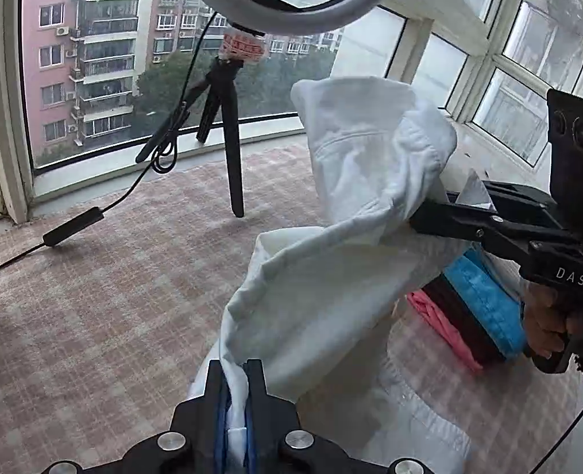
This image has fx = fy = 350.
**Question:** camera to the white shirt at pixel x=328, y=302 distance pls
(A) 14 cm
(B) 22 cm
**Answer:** (A) 14 cm

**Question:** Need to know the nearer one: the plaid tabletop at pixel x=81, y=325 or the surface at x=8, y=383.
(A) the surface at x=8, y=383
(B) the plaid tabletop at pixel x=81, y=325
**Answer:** (A) the surface at x=8, y=383

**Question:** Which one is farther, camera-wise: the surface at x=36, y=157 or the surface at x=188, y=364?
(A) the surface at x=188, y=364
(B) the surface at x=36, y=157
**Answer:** (B) the surface at x=36, y=157

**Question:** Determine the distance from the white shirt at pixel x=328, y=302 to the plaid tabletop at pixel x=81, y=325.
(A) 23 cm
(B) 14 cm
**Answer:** (A) 23 cm

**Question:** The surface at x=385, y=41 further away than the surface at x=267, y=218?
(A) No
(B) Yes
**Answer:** (B) Yes

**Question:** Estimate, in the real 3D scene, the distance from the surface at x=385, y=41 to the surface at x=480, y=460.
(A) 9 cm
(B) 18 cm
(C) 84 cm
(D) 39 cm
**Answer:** (C) 84 cm

